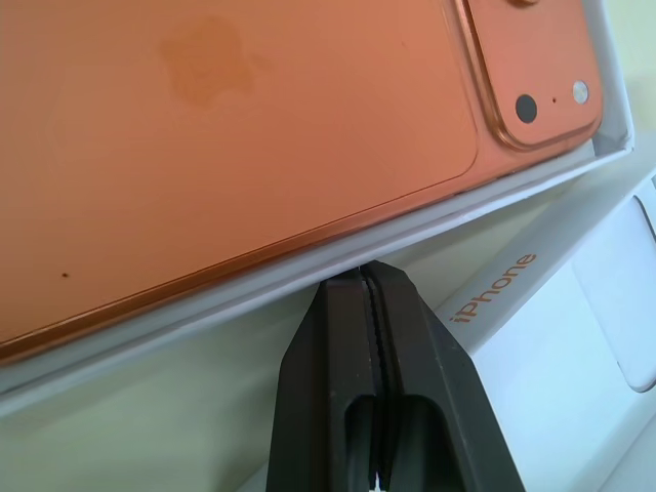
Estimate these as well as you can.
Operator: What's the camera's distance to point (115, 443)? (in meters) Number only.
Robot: 0.086
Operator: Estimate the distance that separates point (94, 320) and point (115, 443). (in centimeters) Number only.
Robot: 3.4
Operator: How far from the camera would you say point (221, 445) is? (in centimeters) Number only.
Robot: 9.2
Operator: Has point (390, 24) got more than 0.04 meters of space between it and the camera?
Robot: Yes.
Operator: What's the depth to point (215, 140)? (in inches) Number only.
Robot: 2.9
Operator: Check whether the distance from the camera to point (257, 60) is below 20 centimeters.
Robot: Yes.
